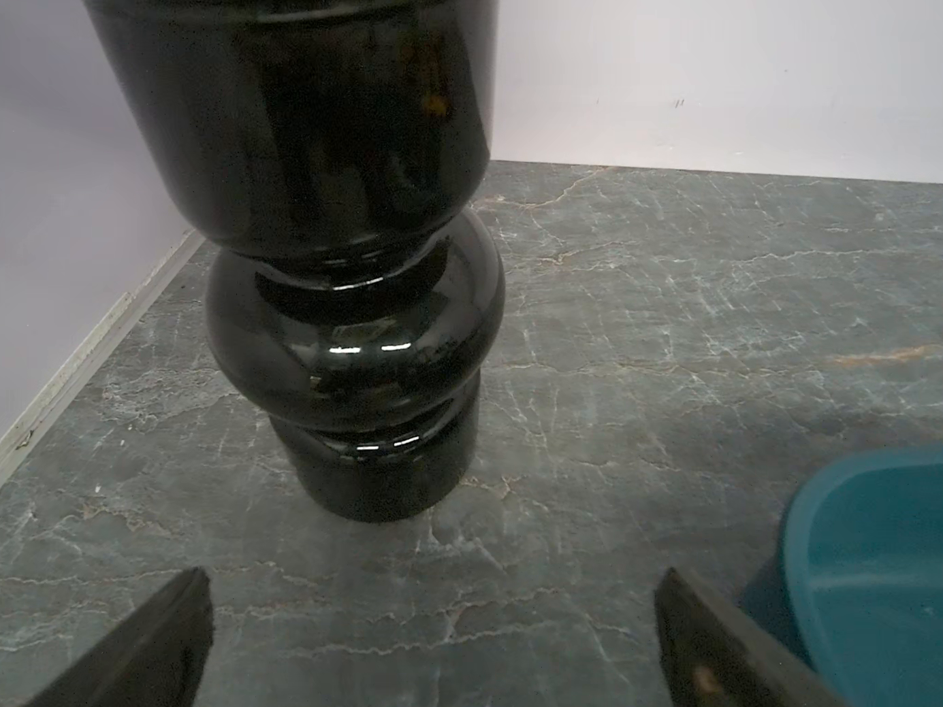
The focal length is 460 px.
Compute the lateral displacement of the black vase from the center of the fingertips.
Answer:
3.2 cm left
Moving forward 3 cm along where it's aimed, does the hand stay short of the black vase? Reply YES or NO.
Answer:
YES
